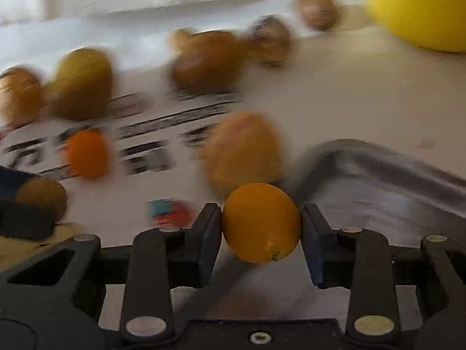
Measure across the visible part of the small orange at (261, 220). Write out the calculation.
Physical span ~ 3.1 cm
Opposite edges: (261, 183), (261, 262)
Span in the image = 262 - 183 = 79 px
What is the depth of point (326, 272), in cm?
9.8
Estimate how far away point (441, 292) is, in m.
0.063
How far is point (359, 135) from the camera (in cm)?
29.7
